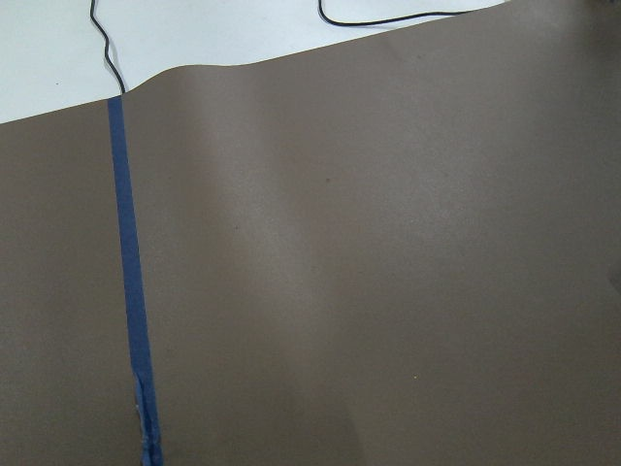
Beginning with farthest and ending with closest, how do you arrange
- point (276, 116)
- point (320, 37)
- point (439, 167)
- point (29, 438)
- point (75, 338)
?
point (320, 37) → point (276, 116) → point (439, 167) → point (75, 338) → point (29, 438)

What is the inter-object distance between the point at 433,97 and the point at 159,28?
1.189 ft

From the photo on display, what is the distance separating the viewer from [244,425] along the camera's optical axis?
0.681ft

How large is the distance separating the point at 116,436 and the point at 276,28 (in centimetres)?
44.4

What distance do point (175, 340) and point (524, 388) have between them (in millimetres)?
170

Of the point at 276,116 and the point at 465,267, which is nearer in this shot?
the point at 465,267

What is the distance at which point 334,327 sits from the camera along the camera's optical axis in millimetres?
228

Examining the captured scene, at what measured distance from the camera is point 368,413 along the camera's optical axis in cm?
20.8

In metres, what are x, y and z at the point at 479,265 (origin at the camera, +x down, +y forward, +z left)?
(0.016, 0.241, -0.090)

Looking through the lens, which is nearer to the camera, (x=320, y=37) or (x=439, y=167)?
(x=439, y=167)

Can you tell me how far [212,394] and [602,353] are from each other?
187mm

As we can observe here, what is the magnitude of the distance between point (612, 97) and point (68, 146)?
0.359 m

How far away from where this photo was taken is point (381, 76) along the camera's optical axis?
314mm

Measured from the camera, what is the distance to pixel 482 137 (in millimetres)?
284

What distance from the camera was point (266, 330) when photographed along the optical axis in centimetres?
22.9

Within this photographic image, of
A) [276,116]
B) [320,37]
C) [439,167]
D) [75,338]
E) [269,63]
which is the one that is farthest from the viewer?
[320,37]

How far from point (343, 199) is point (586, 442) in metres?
0.167

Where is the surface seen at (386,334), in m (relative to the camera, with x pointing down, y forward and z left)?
(0.049, 0.226, -0.038)

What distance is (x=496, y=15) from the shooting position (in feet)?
1.115

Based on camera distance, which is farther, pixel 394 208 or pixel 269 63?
pixel 269 63

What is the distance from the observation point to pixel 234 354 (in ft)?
0.734

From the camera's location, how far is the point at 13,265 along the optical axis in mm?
254

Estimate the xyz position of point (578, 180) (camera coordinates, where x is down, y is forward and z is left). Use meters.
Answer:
(-0.033, 0.265, -0.158)
